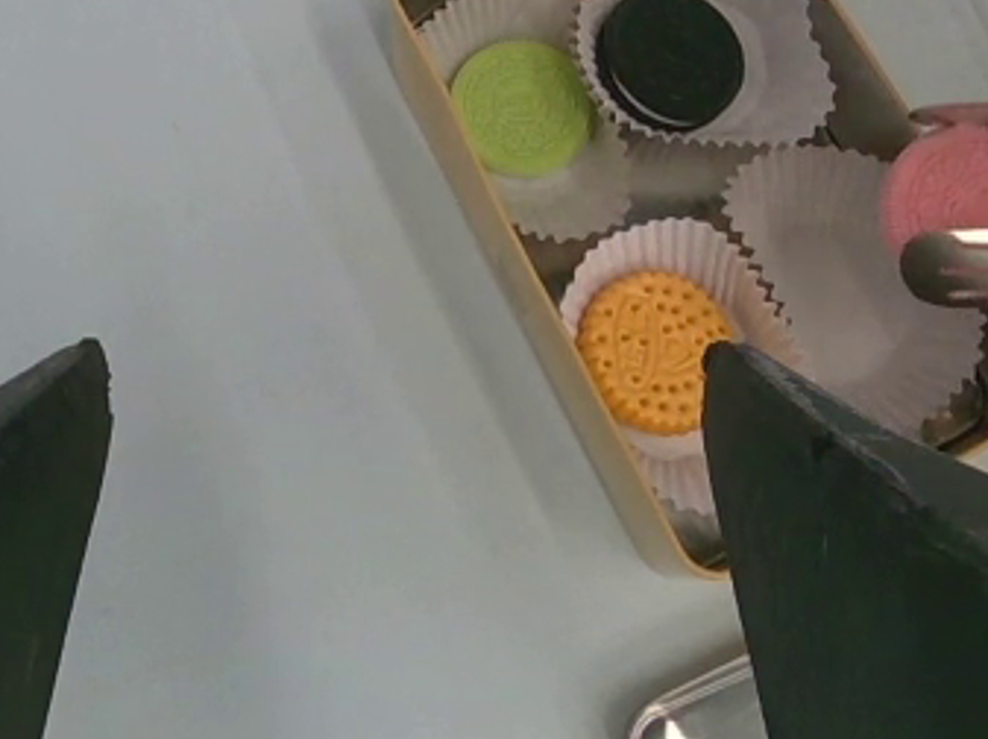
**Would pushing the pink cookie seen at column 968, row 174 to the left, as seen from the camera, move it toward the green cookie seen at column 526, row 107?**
Yes

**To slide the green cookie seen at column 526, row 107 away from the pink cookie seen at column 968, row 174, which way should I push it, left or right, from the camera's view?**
Left

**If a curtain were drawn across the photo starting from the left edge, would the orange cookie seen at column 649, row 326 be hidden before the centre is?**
No

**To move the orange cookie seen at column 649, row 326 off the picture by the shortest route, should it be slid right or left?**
Right

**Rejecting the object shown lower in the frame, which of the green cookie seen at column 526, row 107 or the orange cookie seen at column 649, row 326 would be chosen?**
The green cookie

